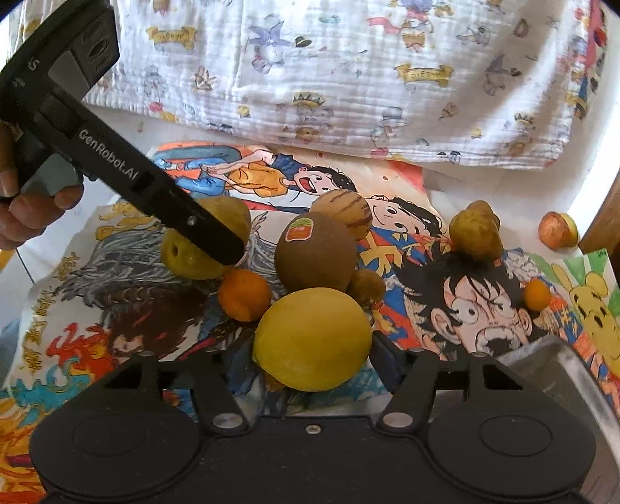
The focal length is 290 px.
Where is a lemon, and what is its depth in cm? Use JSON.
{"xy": [313, 340], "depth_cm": 11.6}
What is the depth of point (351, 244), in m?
0.189
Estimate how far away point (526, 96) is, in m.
0.262
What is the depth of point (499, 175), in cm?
37.8
